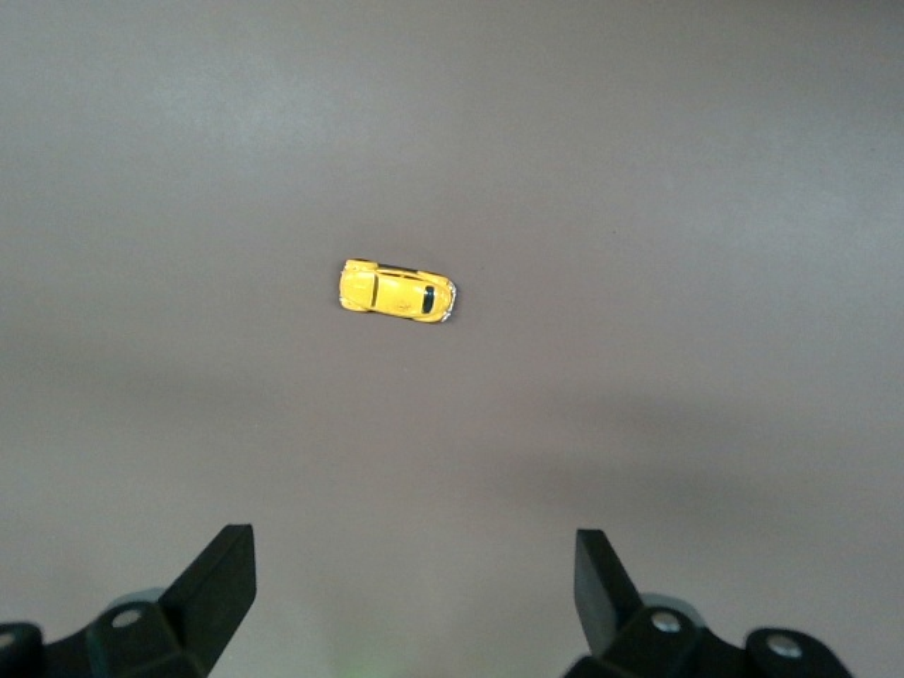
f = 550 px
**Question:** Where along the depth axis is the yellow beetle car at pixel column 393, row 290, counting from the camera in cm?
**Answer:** 49.5

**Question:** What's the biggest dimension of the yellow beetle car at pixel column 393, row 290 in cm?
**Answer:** 10.6

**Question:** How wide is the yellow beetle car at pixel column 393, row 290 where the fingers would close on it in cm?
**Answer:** 4.7

